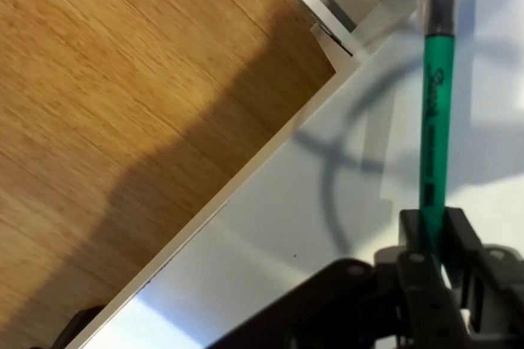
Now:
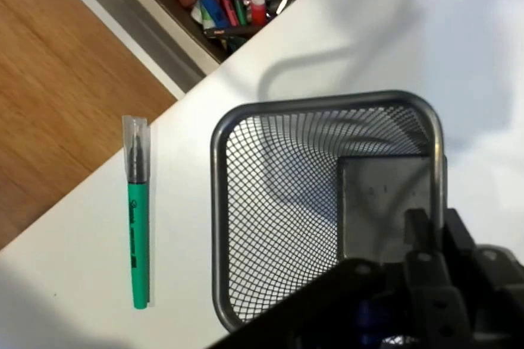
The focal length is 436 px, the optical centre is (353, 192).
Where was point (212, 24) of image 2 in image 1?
out of view
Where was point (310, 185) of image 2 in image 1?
out of view
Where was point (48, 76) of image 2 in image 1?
[114, 19]
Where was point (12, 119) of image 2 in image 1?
[82, 72]
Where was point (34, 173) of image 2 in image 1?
[111, 131]
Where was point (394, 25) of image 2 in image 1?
out of view
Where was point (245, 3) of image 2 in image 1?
out of view
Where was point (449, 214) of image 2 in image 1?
on the gripper
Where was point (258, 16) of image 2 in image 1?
out of view
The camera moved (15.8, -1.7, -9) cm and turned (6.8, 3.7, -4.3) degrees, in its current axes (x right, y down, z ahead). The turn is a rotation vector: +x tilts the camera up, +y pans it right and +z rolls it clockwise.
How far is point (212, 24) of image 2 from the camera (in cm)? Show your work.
In image 1: out of view, so can't triangulate
Depth by eye ≈ 55.6 cm
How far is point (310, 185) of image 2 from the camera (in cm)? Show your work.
In image 1: out of view, so can't triangulate
Depth by eye ≈ 25.7 cm
